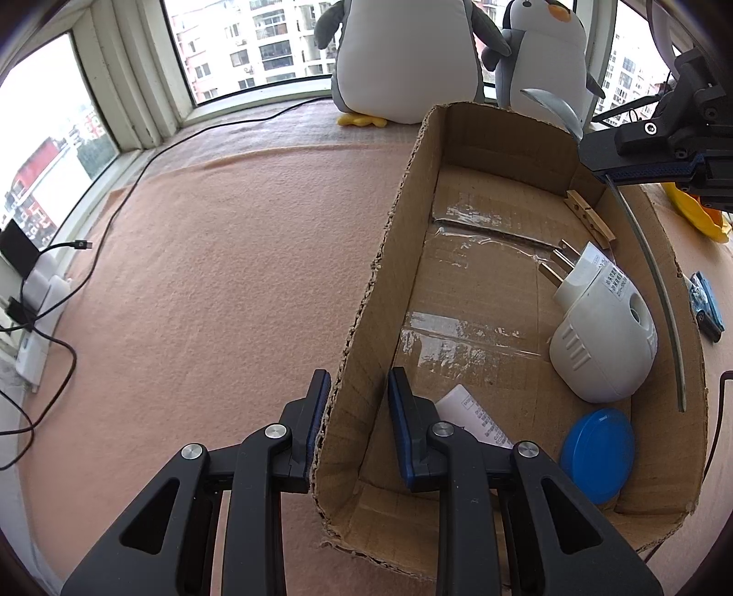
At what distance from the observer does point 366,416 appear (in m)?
0.10

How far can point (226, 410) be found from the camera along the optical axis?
0.13m

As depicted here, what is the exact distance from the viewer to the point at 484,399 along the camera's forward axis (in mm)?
120

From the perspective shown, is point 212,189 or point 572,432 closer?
point 572,432

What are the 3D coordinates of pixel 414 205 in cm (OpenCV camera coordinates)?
(2.7, -5.0, 13.5)

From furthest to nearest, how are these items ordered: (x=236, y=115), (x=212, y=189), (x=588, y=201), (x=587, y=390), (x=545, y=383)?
(x=236, y=115) → (x=212, y=189) → (x=588, y=201) → (x=545, y=383) → (x=587, y=390)

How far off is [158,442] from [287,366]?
97 mm

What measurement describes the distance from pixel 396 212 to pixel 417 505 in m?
0.12

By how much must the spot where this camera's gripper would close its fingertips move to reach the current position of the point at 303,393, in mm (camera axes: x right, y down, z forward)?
(-29, 9, 3)

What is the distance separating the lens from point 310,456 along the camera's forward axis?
71 mm

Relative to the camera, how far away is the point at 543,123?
15.2 centimetres

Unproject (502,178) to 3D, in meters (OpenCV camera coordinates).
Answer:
(0.122, -0.109, 0.204)

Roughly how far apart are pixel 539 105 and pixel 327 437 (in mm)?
395

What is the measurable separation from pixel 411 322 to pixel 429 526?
10.2 centimetres

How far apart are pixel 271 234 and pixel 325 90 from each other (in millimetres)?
298

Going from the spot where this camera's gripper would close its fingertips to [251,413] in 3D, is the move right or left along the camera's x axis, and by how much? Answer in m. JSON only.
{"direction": "left", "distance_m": 0.056}

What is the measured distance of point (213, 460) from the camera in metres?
0.07

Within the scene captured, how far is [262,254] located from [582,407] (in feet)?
0.71

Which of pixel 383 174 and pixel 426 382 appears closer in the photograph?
pixel 426 382

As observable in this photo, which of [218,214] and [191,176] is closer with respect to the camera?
[218,214]

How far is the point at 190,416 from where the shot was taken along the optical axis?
0.13 m

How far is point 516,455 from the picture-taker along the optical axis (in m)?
0.06

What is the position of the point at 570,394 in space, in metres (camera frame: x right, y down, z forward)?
(0.111, 0.047, 0.114)

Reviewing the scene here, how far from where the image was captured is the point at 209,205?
0.714ft

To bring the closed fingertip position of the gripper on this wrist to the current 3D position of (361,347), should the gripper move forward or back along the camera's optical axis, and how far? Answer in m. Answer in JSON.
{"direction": "back", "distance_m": 0.040}

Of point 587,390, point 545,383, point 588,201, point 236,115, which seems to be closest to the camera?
point 587,390

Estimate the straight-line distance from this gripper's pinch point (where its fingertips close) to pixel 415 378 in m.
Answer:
0.03
